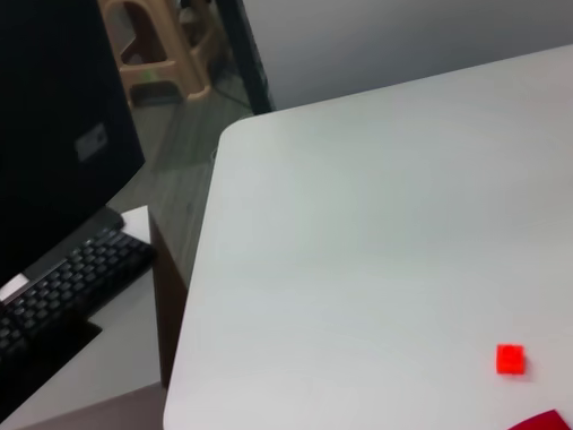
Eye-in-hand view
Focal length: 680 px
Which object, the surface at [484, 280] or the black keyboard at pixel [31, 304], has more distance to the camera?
the black keyboard at pixel [31, 304]

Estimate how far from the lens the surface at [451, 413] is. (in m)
0.400 m

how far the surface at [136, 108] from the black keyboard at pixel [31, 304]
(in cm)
179.4 cm

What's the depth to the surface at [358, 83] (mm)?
843 mm

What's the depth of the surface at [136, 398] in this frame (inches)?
30.4 in

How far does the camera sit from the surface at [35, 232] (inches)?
32.7 in

